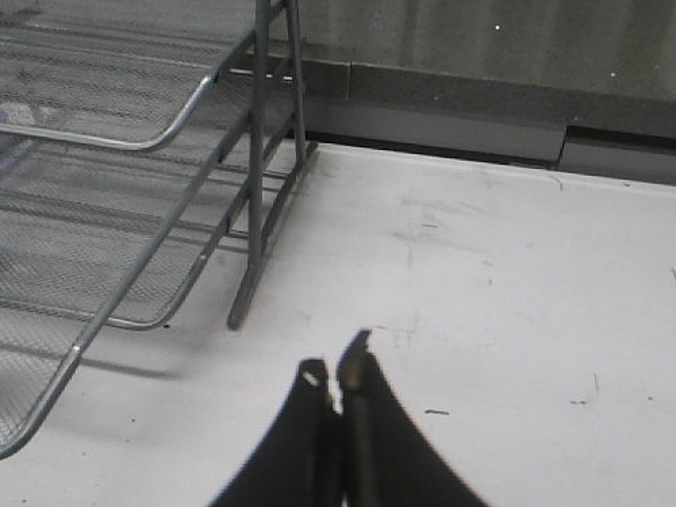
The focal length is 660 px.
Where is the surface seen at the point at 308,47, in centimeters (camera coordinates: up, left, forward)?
(21.3, 3.0, 68.2)

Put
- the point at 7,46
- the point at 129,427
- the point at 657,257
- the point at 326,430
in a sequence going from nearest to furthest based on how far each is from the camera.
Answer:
the point at 326,430 → the point at 129,427 → the point at 7,46 → the point at 657,257

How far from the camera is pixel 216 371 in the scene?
45.3cm

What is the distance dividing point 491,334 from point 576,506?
139mm

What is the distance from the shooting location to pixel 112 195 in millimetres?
592

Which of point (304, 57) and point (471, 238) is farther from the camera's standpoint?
point (304, 57)

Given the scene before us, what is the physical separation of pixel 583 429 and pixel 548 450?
3.2cm

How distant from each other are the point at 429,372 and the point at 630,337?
6.39 inches

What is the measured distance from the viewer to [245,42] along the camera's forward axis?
43.2cm

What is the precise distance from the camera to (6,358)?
44.8 cm

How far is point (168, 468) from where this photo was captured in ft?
1.28

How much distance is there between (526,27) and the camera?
2.556 ft

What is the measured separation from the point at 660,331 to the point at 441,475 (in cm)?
49.4

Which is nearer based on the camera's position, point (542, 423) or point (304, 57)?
point (542, 423)

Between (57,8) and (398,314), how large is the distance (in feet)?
1.24

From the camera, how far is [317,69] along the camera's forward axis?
0.66 metres

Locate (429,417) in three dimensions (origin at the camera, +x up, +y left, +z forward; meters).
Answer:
(-0.105, -0.059, 0.434)

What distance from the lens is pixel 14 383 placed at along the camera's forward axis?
43.2cm

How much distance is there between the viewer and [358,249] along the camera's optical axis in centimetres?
57.4

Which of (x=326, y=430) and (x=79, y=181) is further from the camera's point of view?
(x=79, y=181)

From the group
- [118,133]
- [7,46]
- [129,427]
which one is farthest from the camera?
[7,46]

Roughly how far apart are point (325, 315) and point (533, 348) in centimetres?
15.4

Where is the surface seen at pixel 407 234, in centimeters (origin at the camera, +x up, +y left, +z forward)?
(1.7, -6.2, 59.5)
